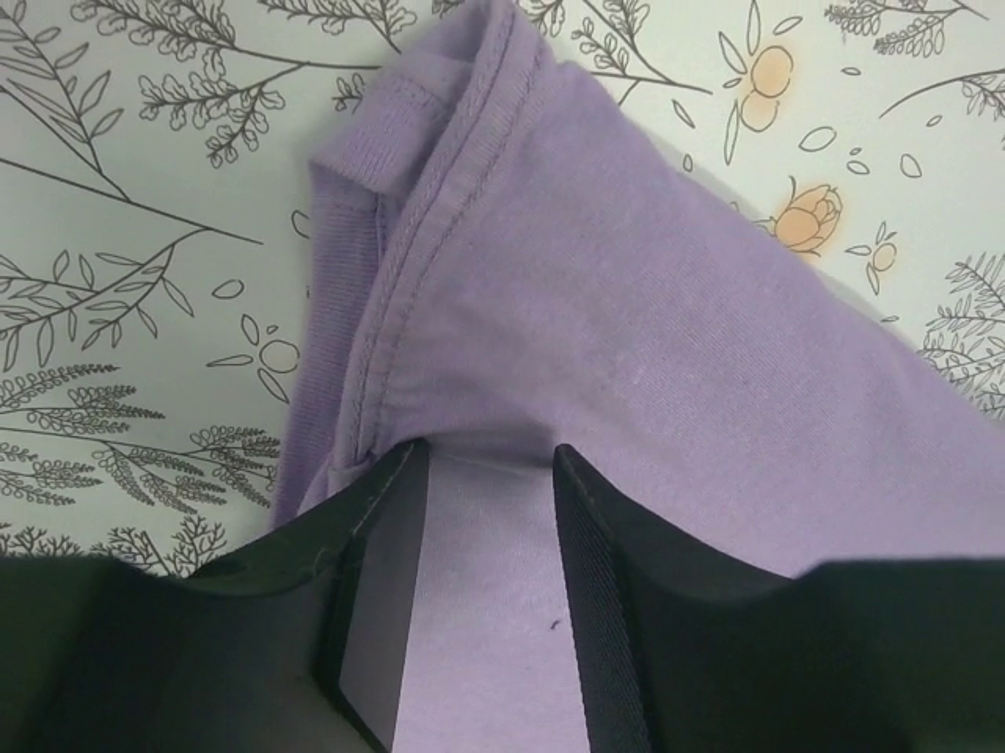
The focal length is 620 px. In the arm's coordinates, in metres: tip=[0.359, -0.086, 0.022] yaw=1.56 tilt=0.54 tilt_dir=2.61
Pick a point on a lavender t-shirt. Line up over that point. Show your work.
Lavender t-shirt: at (528, 289)
Going straight down, the gripper lands at: (480, 450)
Offset right in the picture ≈ 0.012 m
Offset up in the picture ≈ 0.040 m
Picture right, in the arm's axes = (cos(yaw), sin(yaw)) = (cos(1.56), sin(1.56)) = (0.011, 1.000)
Picture up, in the arm's axes = (-sin(yaw), cos(yaw)) = (-1.000, 0.011)
Move = offset right × picture right + offset up × picture up = 0.012 × (0.011, 1.000) + 0.040 × (-1.000, 0.011) = (-0.040, 0.012) m
Target = tip + move = (0.359, -0.086) + (-0.040, 0.012) = (0.319, -0.074) m
Distance to move = √((-0.040)² + 0.012²) = 0.042 m
Lined up before moving (within 0.02 m)? 0.042 ≥ 0.02, so no
